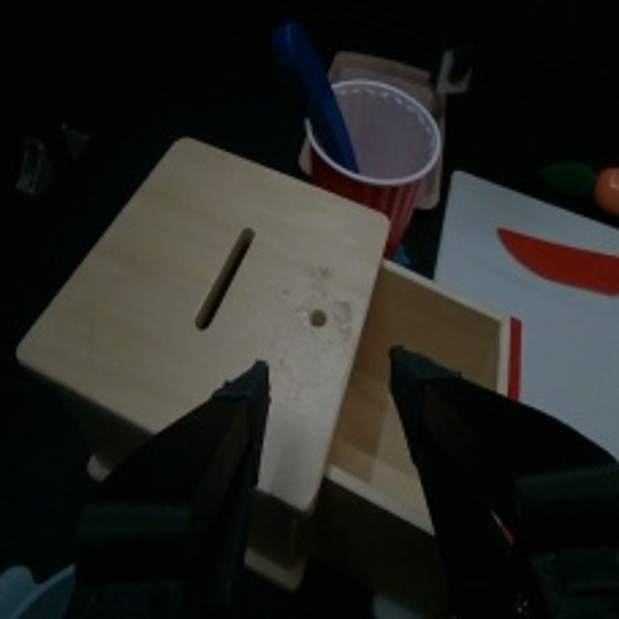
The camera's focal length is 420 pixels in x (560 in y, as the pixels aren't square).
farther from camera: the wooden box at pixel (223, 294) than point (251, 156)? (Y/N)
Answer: N
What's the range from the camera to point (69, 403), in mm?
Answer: It's 197 millimeters away.
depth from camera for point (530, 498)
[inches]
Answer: Approximately 2.8 inches.
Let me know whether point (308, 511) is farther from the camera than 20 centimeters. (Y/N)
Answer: N
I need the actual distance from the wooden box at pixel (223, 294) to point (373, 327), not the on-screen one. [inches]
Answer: About 3.8 inches, straight-line.
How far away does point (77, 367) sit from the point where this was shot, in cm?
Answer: Approximately 17.7 centimeters.
